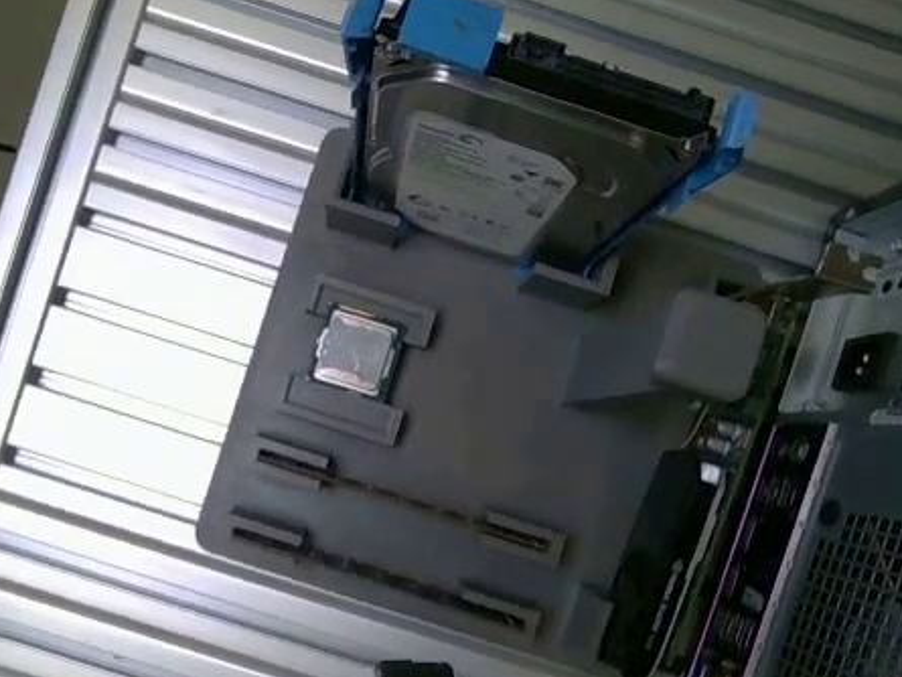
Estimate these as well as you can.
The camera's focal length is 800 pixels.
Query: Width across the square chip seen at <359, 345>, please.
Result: Maybe 0.035 meters.
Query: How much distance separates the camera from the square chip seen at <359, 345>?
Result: Around 0.360 meters.
